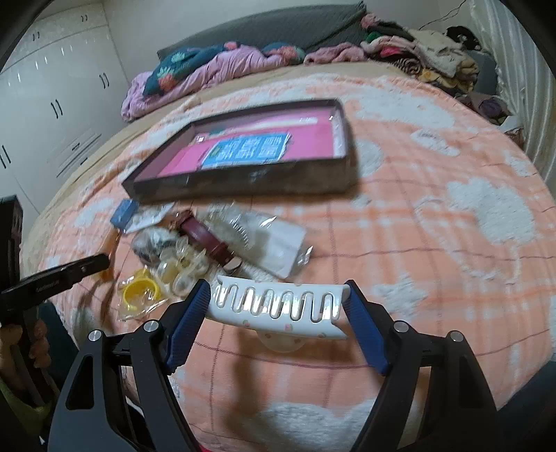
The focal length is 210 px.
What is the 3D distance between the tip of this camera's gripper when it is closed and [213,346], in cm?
6.7

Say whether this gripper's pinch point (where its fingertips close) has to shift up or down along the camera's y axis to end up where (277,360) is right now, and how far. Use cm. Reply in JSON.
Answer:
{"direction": "down", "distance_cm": 4.8}

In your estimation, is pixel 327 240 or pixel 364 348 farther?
pixel 327 240

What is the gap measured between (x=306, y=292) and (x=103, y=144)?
2.80 meters

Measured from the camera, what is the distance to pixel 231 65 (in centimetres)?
114.5

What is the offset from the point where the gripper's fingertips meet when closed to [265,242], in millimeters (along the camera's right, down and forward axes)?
(-9, -25, 37)

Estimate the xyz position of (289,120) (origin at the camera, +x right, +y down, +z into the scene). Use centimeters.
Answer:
(2.4, -19.5, 34.9)

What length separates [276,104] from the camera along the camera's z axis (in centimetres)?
34.5

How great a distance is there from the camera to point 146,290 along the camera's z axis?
157 mm

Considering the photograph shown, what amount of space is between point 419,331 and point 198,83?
67.26 inches

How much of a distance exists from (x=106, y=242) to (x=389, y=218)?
344mm

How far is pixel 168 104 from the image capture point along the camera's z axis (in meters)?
1.25

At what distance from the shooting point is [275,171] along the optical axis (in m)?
0.19

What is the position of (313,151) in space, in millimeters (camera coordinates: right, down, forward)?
(49, -99, 261)

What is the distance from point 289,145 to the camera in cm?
28.2

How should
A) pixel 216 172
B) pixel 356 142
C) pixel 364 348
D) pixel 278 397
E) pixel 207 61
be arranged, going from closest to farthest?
pixel 364 348
pixel 278 397
pixel 216 172
pixel 356 142
pixel 207 61

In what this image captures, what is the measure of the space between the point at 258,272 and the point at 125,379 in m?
0.18

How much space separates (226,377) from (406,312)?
0.13 meters

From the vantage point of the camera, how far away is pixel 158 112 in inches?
44.20

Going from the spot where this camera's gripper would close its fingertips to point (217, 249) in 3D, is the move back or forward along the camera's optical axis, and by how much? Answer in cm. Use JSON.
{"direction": "forward", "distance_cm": 3.7}

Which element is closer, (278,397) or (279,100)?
(278,397)

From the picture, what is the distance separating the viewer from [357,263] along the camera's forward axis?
5.84 inches

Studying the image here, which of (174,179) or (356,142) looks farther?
(356,142)

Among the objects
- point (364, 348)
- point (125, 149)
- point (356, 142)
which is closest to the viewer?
point (364, 348)

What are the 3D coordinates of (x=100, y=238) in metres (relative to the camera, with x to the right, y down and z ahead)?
(-0.269, 0.015, 0.245)

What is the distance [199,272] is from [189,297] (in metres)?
0.08

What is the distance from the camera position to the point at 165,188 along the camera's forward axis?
234mm
